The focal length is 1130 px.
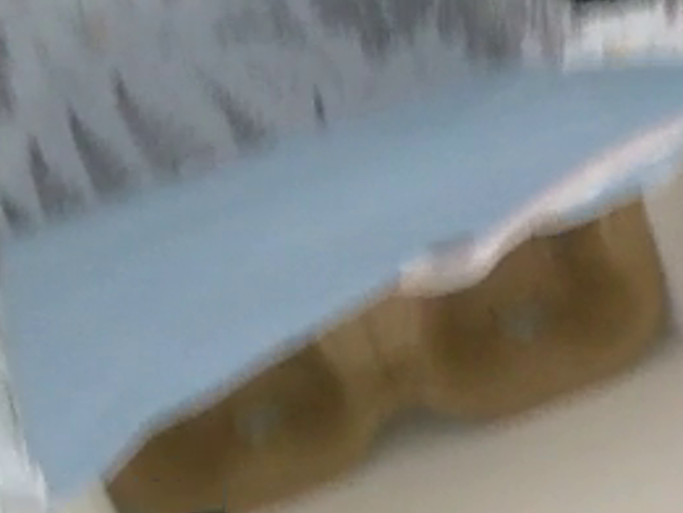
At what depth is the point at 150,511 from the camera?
40.8 centimetres

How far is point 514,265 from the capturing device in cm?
44.2

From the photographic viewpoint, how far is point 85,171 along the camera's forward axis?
0.441 meters

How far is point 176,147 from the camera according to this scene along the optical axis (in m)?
0.448

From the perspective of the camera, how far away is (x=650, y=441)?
0.343m

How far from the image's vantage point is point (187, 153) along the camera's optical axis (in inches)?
17.71

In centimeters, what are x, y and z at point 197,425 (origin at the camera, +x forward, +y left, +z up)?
(41.9, 5.0, -6.1)

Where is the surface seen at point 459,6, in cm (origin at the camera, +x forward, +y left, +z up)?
(46.6, -4.9, 10.0)

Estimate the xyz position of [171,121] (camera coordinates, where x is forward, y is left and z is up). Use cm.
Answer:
(44.6, 6.0, 4.9)

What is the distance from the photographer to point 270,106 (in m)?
0.454

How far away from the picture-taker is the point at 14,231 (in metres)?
0.440

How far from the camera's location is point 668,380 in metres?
0.378
